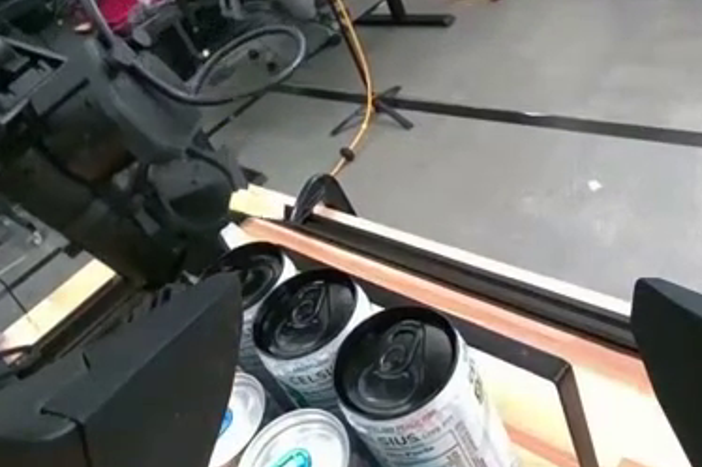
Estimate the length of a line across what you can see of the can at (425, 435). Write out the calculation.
Actual span ~ 5.0 cm
Opposite edges: (378, 457), (490, 405)
Span in pixels = sqrt((490 - 378)**2 + (457 - 405)**2) = 123 px
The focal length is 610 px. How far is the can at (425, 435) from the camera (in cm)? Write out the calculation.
Depth = focal length * actual span / span in pixels = 610 * 5.0 / 123 = 24.8 cm
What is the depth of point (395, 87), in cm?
287.1
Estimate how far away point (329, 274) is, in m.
0.301
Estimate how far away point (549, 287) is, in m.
0.492
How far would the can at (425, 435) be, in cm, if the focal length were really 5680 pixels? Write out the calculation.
Depth = focal length * actual span / span in pixels = 5680 * 5.0 / 123 = 230.9 cm
